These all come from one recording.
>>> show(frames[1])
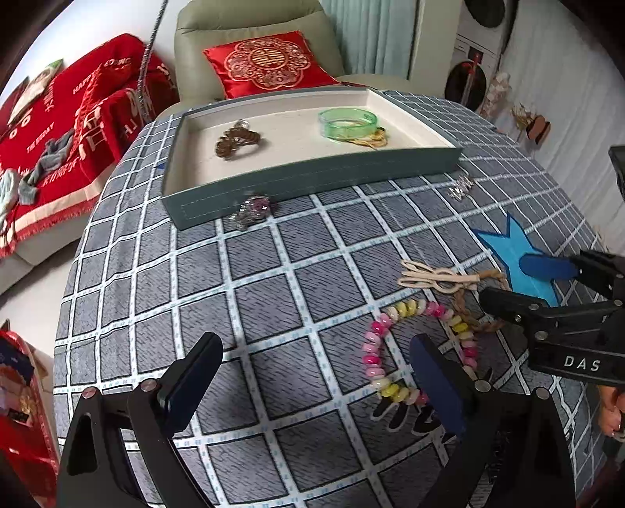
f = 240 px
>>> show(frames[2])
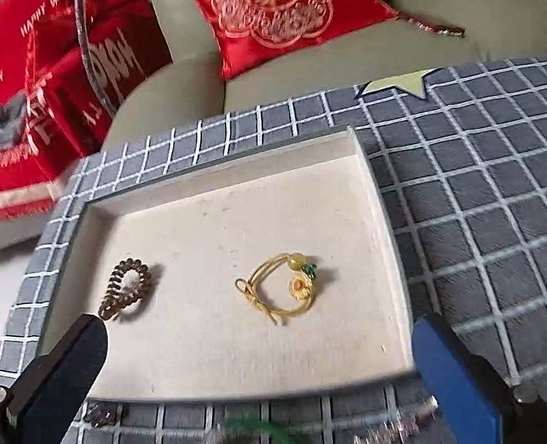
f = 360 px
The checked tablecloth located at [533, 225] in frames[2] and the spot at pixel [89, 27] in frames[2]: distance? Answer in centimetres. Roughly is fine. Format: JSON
{"value_cm": 130}
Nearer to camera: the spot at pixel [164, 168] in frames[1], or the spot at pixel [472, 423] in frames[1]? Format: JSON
{"value": "spot at pixel [472, 423] in frames[1]"}
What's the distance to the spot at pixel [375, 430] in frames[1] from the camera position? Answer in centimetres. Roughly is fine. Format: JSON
{"value_cm": 10}
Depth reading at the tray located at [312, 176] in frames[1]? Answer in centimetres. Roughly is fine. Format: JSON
{"value_cm": 18}
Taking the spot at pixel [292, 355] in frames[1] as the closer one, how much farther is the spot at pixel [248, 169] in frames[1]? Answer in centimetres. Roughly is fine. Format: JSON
{"value_cm": 9}
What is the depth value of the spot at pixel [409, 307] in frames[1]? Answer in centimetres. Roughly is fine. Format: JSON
{"value_cm": 13}
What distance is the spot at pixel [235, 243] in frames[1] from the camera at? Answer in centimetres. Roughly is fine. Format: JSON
{"value_cm": 16}
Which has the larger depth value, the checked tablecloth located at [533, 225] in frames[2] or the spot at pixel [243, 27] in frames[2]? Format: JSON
{"value": "spot at pixel [243, 27] in frames[2]"}
